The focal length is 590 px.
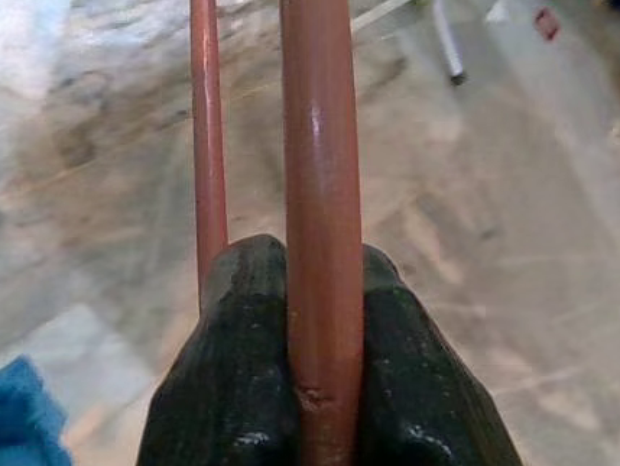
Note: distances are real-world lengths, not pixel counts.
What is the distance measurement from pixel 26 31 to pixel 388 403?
0.93 metres

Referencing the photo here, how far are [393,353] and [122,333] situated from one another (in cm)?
79.9

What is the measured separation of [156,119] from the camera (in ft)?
2.99

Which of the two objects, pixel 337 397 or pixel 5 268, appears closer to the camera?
pixel 337 397

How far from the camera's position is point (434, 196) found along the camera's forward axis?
122.2 cm

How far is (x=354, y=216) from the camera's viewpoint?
6.6 centimetres

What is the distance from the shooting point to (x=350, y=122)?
0.224 ft

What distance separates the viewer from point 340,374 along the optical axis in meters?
0.06

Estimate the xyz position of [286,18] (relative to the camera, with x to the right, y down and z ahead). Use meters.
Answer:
(-0.003, -0.025, 0.071)

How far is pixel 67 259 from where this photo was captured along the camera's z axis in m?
0.79

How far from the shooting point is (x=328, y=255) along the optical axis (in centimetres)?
6.3

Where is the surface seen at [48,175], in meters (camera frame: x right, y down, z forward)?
(-0.366, -0.080, 0.800)

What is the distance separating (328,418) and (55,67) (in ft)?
2.97

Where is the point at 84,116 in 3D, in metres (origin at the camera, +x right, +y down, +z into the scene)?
(-0.332, -0.171, 0.849)

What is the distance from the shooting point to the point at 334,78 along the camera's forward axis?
68mm

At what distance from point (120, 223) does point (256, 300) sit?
32.20 inches

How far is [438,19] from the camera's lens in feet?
4.14

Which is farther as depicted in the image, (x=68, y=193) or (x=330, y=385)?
(x=68, y=193)

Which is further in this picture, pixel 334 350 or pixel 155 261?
pixel 155 261

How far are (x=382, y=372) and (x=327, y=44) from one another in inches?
1.46

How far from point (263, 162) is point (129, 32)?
0.973ft
